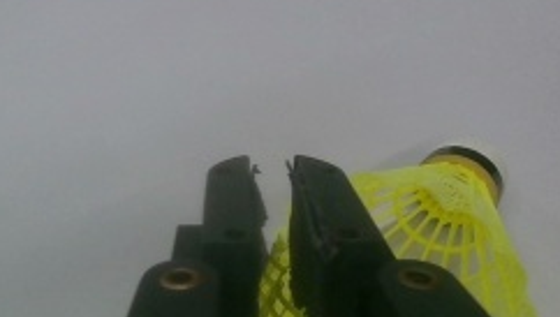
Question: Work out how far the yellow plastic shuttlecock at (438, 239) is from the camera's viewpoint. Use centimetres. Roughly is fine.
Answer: 16

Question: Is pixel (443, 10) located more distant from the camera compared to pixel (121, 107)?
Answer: Yes.

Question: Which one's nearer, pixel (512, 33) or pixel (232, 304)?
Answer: pixel (232, 304)

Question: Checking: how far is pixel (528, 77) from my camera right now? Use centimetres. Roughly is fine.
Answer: 23

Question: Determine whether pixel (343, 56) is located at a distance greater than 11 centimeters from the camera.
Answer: Yes.

